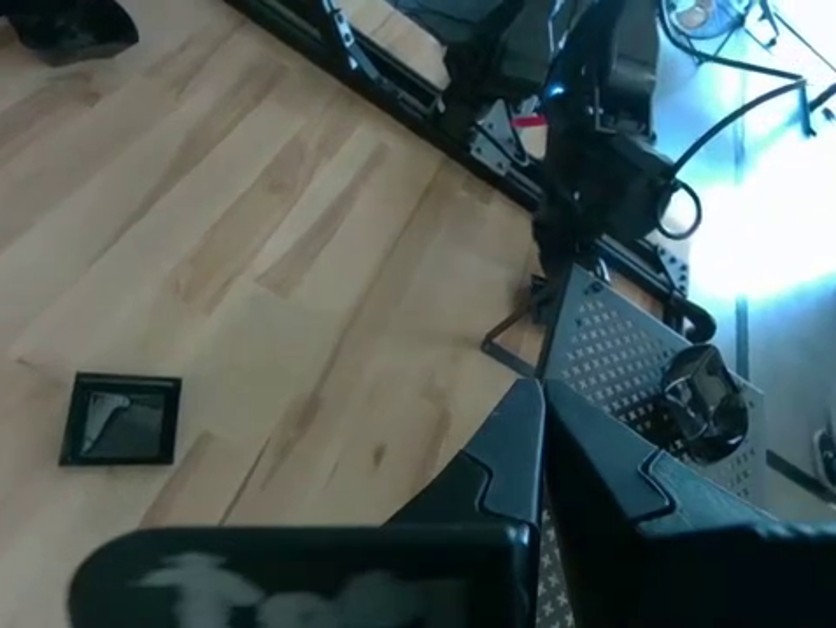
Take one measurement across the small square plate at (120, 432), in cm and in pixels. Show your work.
Real span: about 5.9 cm
Edges: (118, 463), (123, 375)
Span in pixels = sqrt((123 - 118)^2 + (463 - 375)^2) = 88 px
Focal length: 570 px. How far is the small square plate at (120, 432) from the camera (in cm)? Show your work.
Distance from the camera = focal length * real span / span in pixels = 570 * 5.9 / 88 = 38.2 cm
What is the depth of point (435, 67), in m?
0.752
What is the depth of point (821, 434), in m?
2.489
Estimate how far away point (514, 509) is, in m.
0.061
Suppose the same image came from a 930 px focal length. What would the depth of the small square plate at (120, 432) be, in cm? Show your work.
Distance from the camera = focal length * real span / span in pixels = 930 * 5.9 / 88 = 62.4 cm
